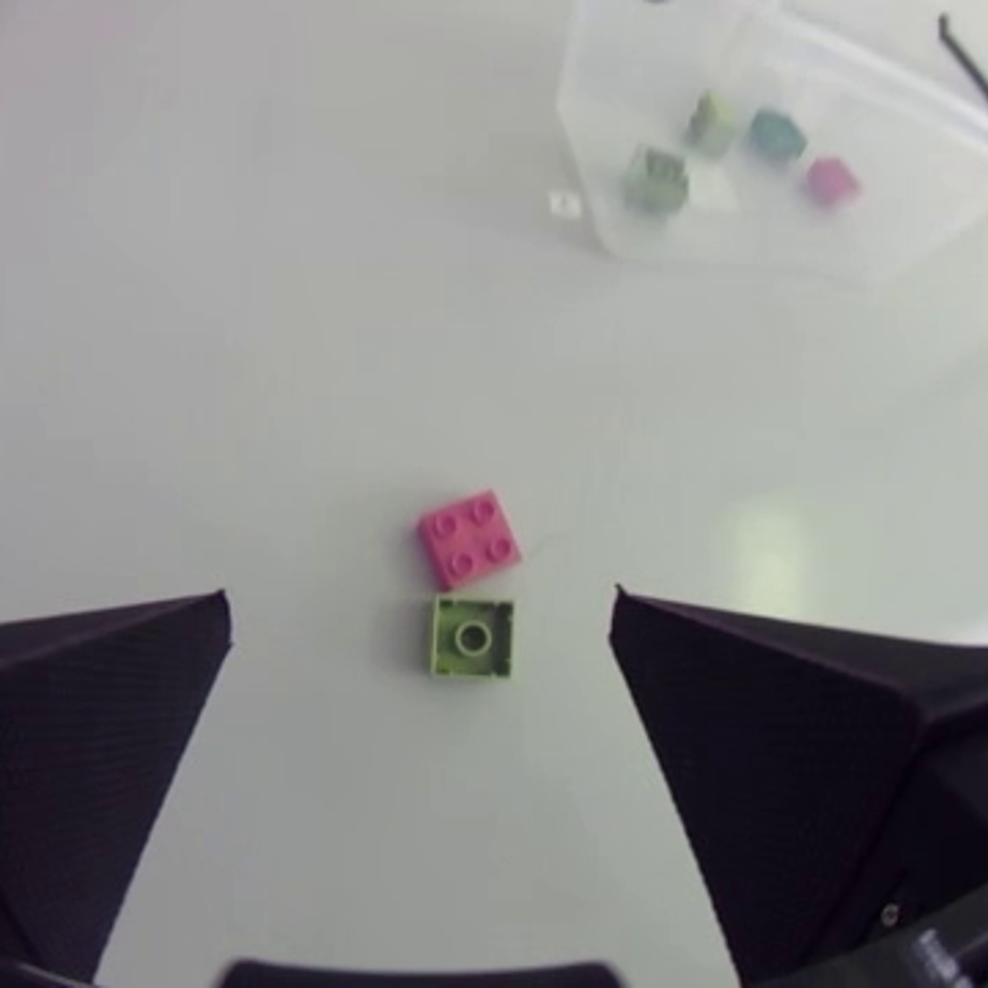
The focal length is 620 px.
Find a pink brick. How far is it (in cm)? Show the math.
Position in the image: (465, 533)
Edges: (430, 555), (507, 524)
Size in the image = √((507 − 430)² + (555 − 524)²) = 83 px
Physical size ≈ 3.3 cm
Distance from the camera = focal length × physical size / size in the image = 620 × 3.3 / 83 = 24.7 cm
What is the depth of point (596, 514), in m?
0.269
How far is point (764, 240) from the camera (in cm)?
33.5
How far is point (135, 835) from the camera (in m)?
0.070
